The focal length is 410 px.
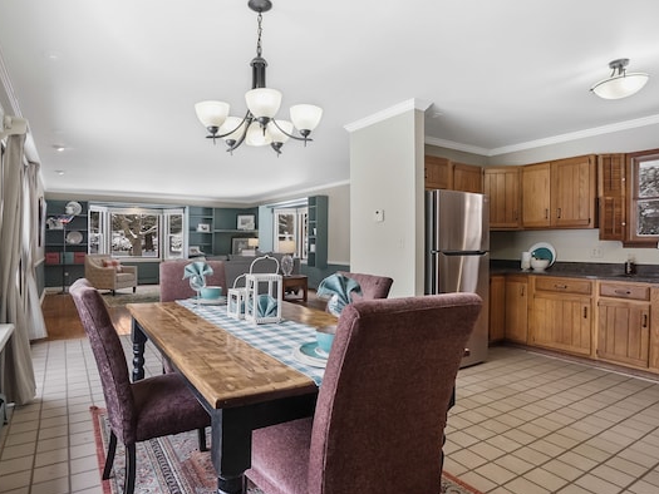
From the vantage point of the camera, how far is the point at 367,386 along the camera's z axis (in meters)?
1.06

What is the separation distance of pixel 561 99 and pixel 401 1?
2.15m

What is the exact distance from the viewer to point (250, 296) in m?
2.11

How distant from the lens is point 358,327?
966 millimetres

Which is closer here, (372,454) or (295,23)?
(372,454)

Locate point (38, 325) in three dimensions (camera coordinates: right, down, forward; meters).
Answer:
(-3.30, 0.89, 4.45)

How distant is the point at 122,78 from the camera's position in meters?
3.02

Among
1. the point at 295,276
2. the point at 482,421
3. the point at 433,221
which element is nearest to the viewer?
the point at 482,421

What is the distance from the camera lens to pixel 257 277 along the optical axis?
2.05m

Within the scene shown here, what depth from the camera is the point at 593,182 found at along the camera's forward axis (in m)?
4.32

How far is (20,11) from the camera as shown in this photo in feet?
7.00

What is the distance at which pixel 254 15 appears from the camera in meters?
2.21

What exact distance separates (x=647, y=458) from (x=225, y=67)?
3.49 m

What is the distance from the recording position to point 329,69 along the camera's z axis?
292 centimetres

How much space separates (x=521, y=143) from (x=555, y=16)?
284cm

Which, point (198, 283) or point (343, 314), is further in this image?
point (198, 283)

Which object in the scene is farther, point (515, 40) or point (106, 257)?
point (106, 257)

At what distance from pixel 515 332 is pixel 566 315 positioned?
595mm

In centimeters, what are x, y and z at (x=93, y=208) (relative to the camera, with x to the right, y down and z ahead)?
(-575, -93, 970)

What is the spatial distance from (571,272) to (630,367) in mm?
1050

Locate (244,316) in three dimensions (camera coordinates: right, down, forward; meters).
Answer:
(-0.46, 0.37, 2.16)

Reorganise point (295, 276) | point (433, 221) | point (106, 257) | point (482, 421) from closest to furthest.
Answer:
1. point (482, 421)
2. point (433, 221)
3. point (295, 276)
4. point (106, 257)

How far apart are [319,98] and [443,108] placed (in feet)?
3.70
